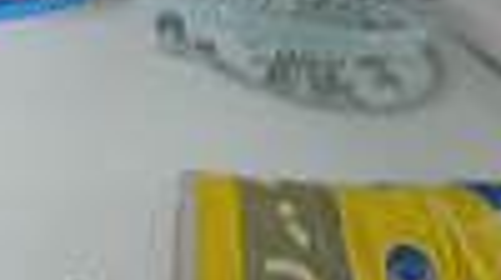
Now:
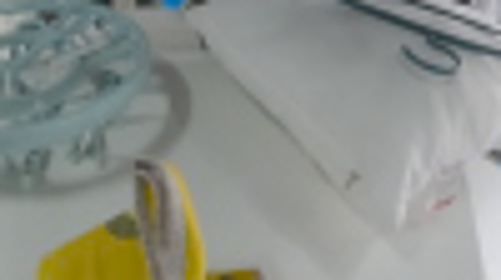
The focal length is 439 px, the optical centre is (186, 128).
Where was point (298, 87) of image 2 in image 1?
out of view
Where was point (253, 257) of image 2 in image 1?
out of view
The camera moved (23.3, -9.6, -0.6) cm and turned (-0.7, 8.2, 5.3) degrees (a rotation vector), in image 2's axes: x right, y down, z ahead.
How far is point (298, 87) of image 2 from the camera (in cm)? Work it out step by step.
Match in image 1: out of view, so can't triangulate
Estimated depth ≈ 40.5 cm
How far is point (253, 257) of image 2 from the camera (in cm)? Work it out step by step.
Match in image 1: out of view, so can't triangulate
Estimated depth ≈ 36.0 cm
